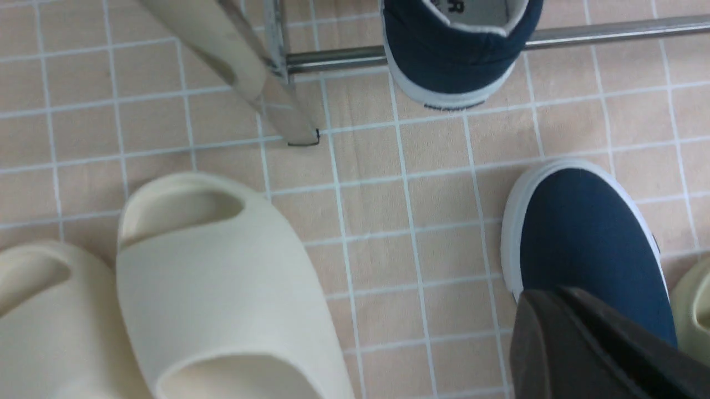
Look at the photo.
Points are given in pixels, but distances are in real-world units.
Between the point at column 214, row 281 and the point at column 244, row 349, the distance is four centimetres.
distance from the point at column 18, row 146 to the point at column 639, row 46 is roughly forty-five centimetres
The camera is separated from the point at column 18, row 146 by thirty-six centimetres.
